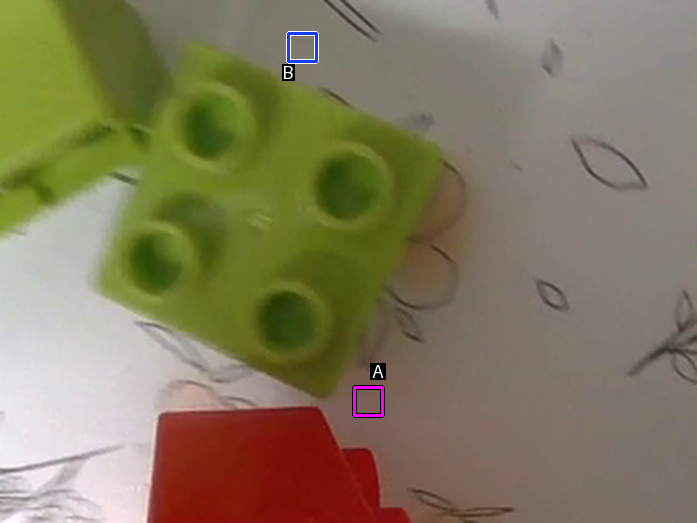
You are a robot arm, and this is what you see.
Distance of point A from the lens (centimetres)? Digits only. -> 12
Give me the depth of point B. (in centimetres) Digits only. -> 11
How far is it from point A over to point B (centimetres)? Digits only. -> 5
